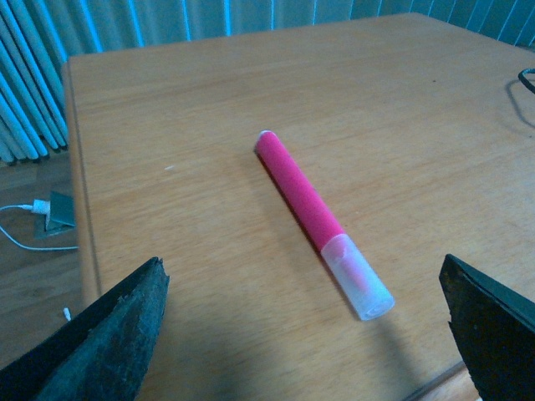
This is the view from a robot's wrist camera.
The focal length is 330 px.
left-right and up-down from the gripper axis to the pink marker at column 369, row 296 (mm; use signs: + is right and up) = 32, -29
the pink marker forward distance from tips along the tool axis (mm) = 20
